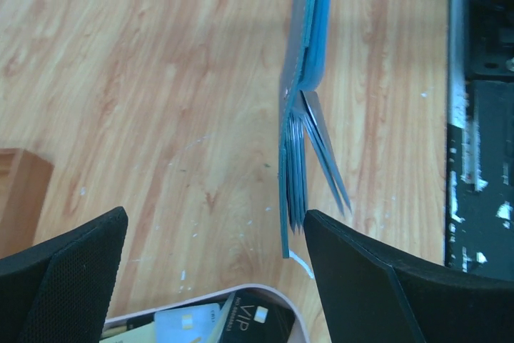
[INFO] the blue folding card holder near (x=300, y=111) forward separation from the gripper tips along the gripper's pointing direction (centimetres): 3
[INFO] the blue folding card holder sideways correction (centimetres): 4 to the right
